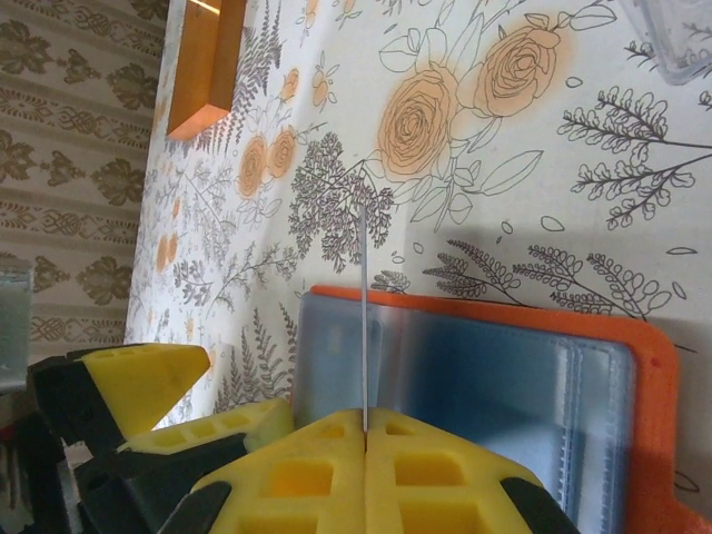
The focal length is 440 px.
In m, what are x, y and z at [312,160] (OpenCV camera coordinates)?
(-0.023, -0.052, 0.215)

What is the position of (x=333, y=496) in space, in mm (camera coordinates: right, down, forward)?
(-4, 32, 60)

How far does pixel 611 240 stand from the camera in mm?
99

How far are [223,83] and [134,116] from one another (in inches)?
15.54

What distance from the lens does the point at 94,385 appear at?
8.72 inches

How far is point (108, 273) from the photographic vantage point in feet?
1.99

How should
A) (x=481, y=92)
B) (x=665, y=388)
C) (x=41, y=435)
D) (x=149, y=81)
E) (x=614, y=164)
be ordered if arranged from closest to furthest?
(x=665, y=388)
(x=614, y=164)
(x=481, y=92)
(x=41, y=435)
(x=149, y=81)

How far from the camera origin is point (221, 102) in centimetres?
31.8

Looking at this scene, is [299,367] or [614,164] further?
[299,367]

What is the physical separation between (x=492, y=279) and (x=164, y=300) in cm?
36.6

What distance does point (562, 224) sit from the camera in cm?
10.9

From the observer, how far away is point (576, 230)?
0.11 metres

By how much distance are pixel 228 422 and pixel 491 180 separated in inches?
4.82

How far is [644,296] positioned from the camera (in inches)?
3.62

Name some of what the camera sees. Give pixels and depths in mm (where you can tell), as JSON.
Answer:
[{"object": "orange-brown slab", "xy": [206, 67], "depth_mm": 323}, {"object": "credit card", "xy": [365, 323]}, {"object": "open card holder", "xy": [490, 378], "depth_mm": 106}]

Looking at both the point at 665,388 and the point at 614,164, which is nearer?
the point at 665,388

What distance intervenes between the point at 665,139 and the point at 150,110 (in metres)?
0.70

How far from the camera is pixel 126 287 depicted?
619 millimetres
